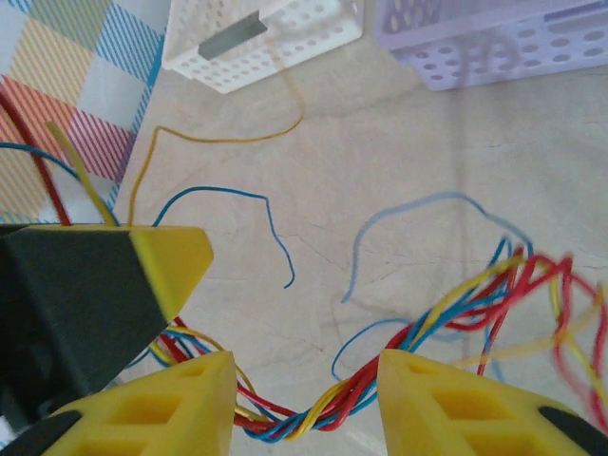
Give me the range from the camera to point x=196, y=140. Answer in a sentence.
Point x=196, y=140 sits 47.5 cm from the camera.
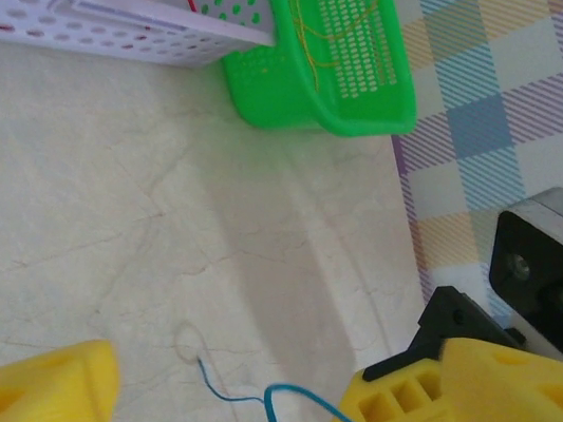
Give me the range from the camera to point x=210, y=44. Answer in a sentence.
Point x=210, y=44 sits 29.8 cm from the camera.
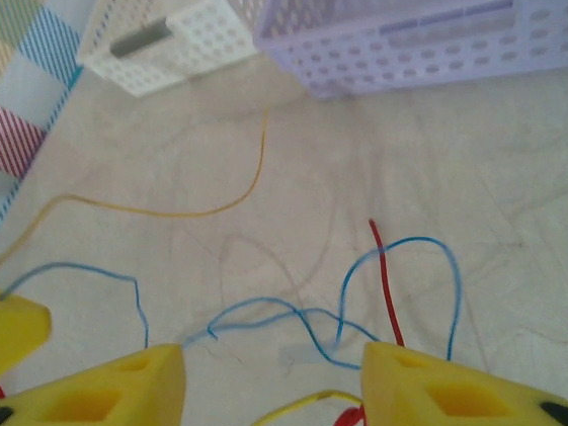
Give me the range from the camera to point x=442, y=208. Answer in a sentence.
Point x=442, y=208 sits 25.6 cm from the camera.
